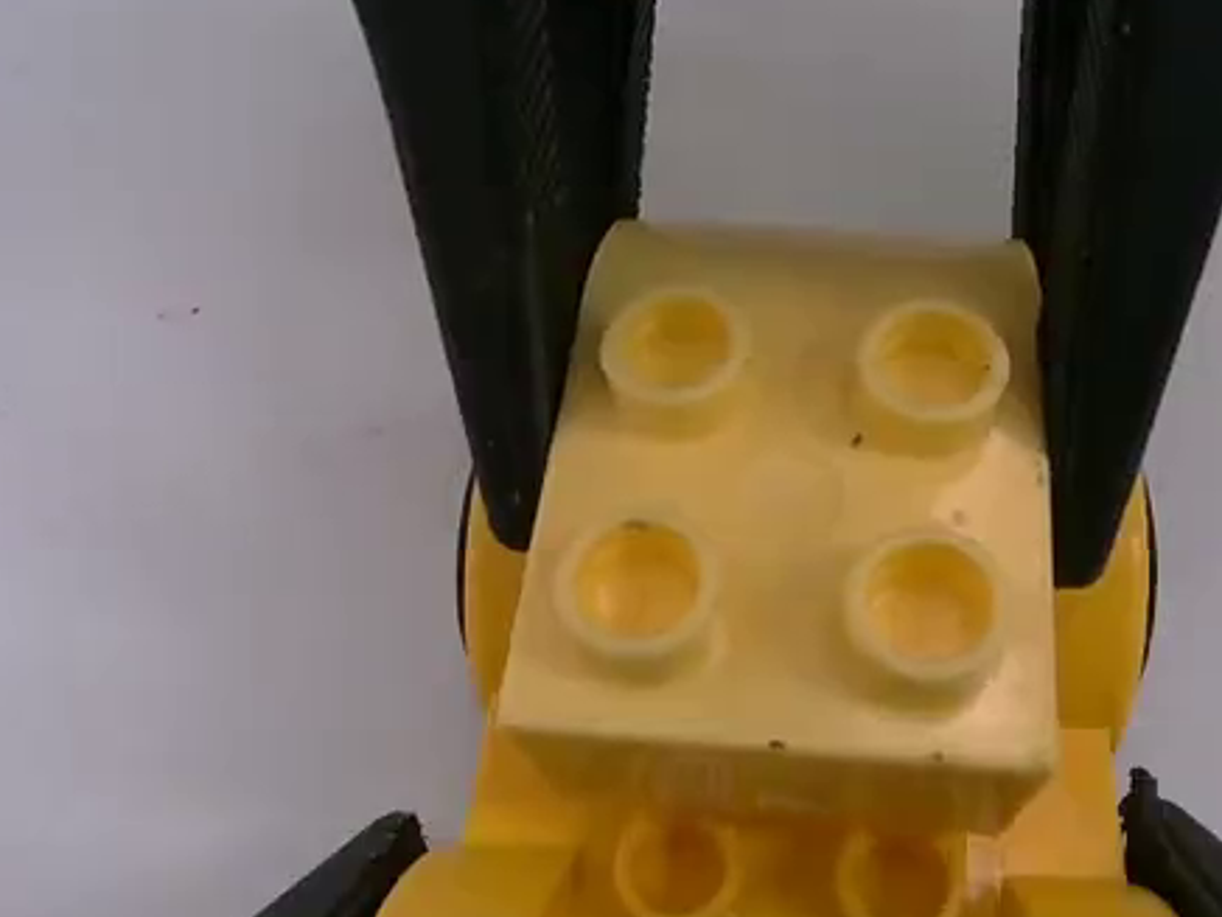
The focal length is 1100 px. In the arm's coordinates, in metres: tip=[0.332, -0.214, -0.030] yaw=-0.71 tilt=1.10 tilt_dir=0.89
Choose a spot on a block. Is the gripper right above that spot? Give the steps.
Block: at (786, 607)
Spot straight below the gripper: (775, 867)
Offset right in the picture ≈ 0.003 m
Offset up in the picture ≈ 0.005 m
Picture right, in the arm's axes = (cos(yaw), sin(yaw)) = (cos(-0.71), sin(-0.71)) = (0.758, -0.652)
Picture up, in the arm's axes = (-sin(yaw), cos(yaw)) = (0.652, 0.758)
Move = offset right × picture right + offset up × picture up = 0.003 × (0.758, -0.652) + 0.005 × (0.652, 0.758) = (0.006, 0.002) m
Target = tip + move = (0.332, -0.214) + (0.006, 0.002) = (0.338, -0.212) m
Distance to move = √(0.006² + 0.002²) = 0.006 m
Lined up (within 0.02 m)? 0.006 < 0.02, so yes
